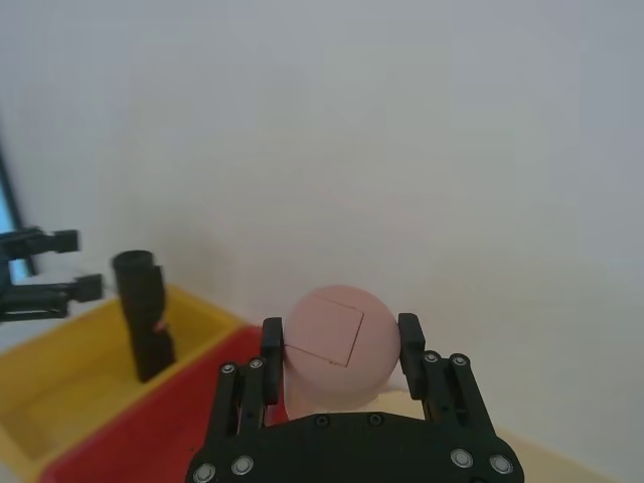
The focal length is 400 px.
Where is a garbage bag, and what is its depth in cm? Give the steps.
Location: (144, 313)
Edge pixels: (126, 318), (164, 310)
Apparent size = √((164 − 126)² + (318 − 310)²) = 39 px
True size ≈ 4.1 cm
Distance = focal length × true size ÷ apparent size = 400 × 4.1 ÷ 39 = 42.1 cm
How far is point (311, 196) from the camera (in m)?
0.38
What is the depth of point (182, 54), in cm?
41.4
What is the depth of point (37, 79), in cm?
58.5
